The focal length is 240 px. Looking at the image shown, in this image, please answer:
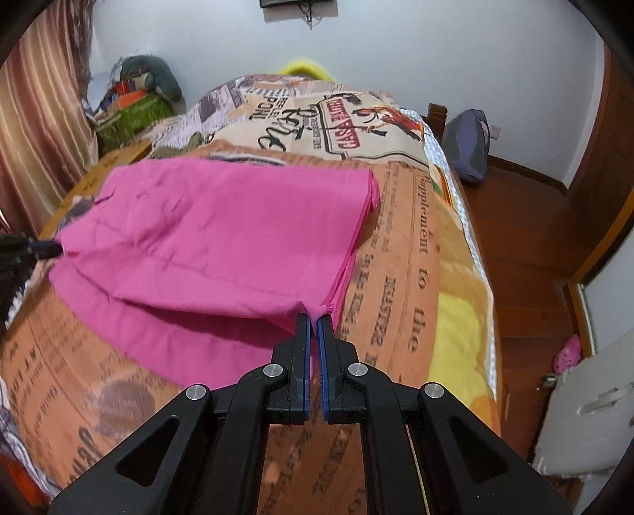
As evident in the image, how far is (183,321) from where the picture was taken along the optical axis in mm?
156

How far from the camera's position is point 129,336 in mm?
146

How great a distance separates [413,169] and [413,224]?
0.369ft

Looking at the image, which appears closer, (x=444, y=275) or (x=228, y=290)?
(x=228, y=290)

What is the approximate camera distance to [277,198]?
0.227m

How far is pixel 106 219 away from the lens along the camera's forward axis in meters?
0.197

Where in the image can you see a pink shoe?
(568,351)

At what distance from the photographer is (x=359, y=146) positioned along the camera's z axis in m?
0.365

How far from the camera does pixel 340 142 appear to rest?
38.0 centimetres

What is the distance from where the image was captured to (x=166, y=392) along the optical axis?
0.128 metres

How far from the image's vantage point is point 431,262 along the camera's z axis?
0.217m

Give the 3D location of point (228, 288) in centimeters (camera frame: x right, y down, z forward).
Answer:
(-5.5, 1.8, 15.9)

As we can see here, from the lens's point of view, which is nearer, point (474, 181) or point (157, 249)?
point (157, 249)

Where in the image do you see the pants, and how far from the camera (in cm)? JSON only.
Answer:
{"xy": [222, 230], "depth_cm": 21.0}

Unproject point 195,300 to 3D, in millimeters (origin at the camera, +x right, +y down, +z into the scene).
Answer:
(-76, 25, 148)

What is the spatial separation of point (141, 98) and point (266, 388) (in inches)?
74.85

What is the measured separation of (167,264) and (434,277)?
0.776ft

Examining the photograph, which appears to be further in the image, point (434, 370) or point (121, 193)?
point (121, 193)

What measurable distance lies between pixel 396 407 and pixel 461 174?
1401 millimetres
